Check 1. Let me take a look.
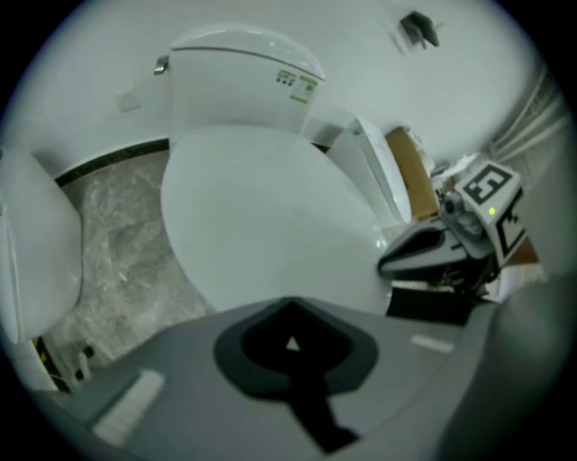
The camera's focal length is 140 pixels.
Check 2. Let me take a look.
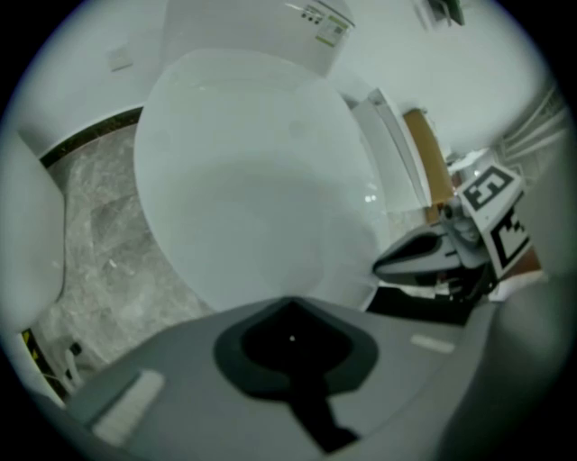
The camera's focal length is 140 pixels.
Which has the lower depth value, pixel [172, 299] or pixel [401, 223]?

Pixel [172, 299].

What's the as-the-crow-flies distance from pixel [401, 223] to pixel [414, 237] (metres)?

1.791 m.

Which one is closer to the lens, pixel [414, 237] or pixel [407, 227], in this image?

Pixel [414, 237].

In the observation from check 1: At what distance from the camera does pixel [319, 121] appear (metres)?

0.723 m.

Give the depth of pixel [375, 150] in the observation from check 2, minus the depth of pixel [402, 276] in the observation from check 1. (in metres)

0.446 m.

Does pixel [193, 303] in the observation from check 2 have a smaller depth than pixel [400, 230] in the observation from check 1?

Yes.

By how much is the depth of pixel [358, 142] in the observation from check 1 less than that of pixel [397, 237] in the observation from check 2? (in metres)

0.716 m.

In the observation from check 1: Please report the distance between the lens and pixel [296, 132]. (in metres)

0.377 m.

